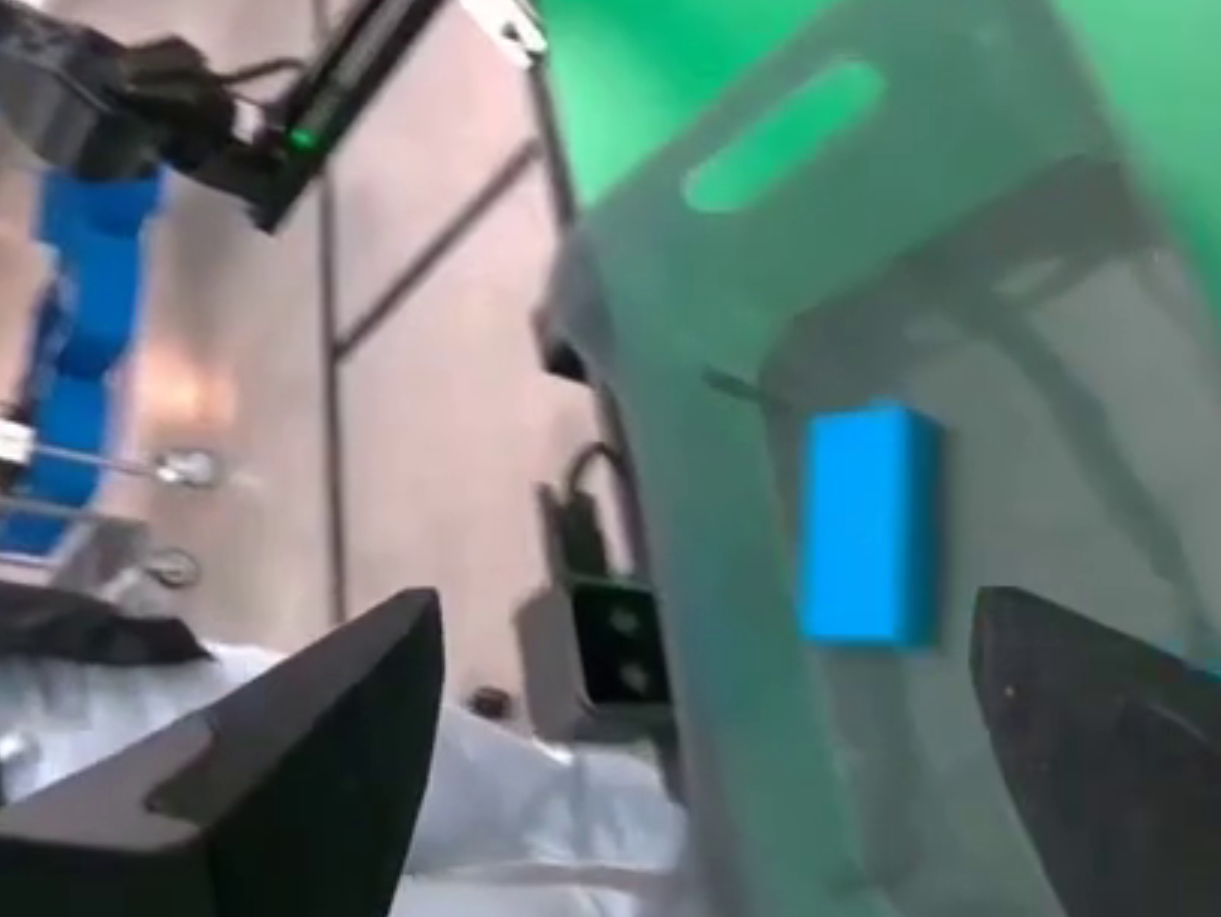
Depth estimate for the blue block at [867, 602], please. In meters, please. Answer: roughly 0.25 m
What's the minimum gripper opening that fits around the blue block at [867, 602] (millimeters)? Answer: roughly 34 mm
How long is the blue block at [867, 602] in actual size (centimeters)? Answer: roughly 6 cm
